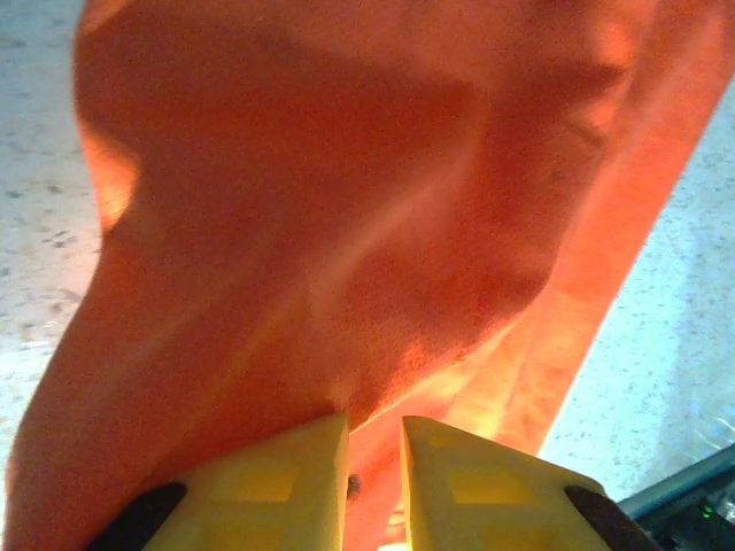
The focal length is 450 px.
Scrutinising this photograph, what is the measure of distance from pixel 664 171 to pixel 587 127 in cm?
6.6

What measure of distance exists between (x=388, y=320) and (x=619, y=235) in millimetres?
132

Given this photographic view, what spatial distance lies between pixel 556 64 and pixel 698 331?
0.224m

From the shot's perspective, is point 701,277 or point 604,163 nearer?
point 604,163

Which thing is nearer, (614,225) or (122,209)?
(122,209)

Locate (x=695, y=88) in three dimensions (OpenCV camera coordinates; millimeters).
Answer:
(140, -80, 189)

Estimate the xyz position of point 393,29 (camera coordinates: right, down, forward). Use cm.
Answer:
(0.7, -6.2, 11.3)

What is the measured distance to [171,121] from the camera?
3.70 inches

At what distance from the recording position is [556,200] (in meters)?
0.152

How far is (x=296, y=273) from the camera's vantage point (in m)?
0.105

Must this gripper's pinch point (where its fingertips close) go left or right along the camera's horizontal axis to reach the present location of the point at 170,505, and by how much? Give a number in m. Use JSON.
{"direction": "left", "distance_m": 0.027}

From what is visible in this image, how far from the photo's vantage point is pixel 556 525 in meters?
0.055

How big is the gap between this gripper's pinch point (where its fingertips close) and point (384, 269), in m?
0.045

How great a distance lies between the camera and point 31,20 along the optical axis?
0.274 feet

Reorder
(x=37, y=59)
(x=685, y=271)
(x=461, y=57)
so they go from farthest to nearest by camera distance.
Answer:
(x=685, y=271) → (x=461, y=57) → (x=37, y=59)

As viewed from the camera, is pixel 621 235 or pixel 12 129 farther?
pixel 621 235

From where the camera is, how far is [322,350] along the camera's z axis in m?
0.109

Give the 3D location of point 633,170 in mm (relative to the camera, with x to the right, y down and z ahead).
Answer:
(111, -43, 184)

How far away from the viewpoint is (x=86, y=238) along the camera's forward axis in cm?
10.0

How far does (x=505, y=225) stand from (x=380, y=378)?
0.065 m

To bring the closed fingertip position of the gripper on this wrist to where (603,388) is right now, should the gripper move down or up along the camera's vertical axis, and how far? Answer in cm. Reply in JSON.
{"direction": "down", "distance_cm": 2.8}

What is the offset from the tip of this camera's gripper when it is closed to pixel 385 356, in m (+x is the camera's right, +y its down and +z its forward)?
(0.003, -0.013, 0.026)

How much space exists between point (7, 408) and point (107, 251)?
47 millimetres

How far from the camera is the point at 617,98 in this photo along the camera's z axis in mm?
164

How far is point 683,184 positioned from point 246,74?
211 millimetres

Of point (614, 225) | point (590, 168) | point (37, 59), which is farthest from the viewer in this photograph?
point (614, 225)

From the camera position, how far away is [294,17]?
0.100 metres
